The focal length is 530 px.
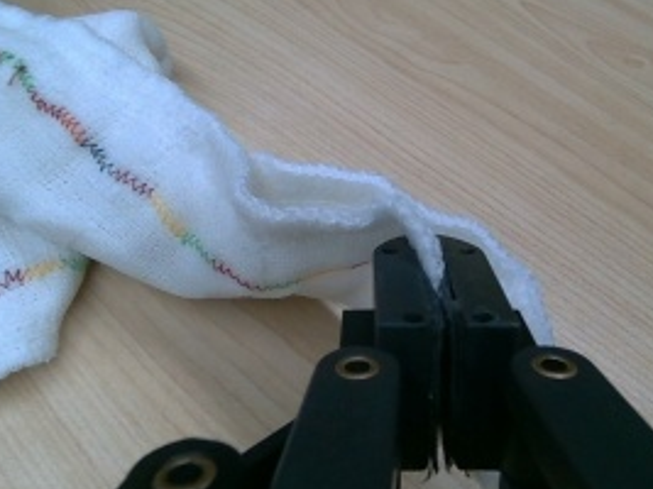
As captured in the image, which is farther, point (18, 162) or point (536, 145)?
point (536, 145)

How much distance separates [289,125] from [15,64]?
88mm

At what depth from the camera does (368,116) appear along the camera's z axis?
0.209m

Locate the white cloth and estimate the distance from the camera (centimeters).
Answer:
(47, 179), 14.9 centimeters

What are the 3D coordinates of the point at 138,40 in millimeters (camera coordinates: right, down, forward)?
(-63, -69, 186)

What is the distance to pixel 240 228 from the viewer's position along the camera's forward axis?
0.132 m

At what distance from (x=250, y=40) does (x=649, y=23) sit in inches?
7.61

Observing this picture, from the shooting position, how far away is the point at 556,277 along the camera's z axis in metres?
0.173

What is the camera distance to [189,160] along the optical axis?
0.136 meters

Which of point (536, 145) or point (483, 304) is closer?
point (483, 304)

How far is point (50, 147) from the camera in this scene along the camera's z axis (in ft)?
0.493

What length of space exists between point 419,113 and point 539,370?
159mm

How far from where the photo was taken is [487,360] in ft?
0.250

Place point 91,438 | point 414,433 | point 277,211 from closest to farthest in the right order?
1. point 414,433
2. point 277,211
3. point 91,438

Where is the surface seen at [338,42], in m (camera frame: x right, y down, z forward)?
(0.006, -0.088, 0.231)

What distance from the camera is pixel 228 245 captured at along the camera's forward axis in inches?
5.38

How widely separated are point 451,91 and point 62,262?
0.156m

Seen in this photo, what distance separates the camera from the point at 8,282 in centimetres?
15.1
